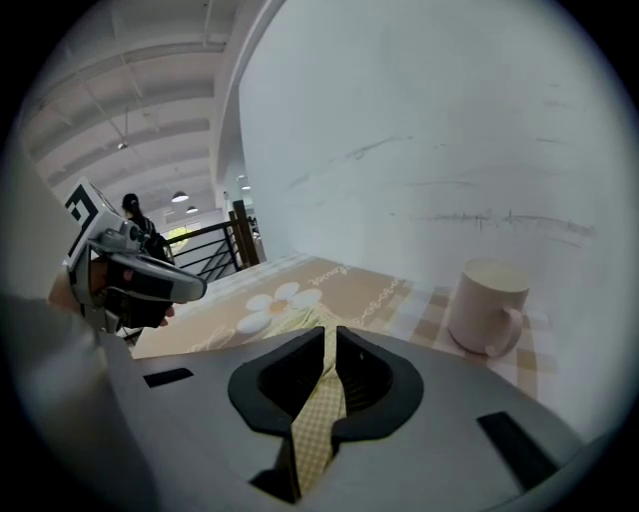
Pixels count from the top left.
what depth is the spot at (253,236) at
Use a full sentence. As far as I can tell, the spot at (253,236) is 210 cm from the camera.
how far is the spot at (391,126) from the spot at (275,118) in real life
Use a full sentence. The straight-line distance between the spot at (275,118) and the spot at (391,126) is 55 cm.
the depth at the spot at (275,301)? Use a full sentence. The camera sees the spot at (275,301) at a depth of 31 cm.
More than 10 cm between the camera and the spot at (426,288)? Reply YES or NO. YES
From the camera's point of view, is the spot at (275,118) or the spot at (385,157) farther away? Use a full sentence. Out of the spot at (385,157) and the spot at (275,118), the one further from the camera is the spot at (275,118).
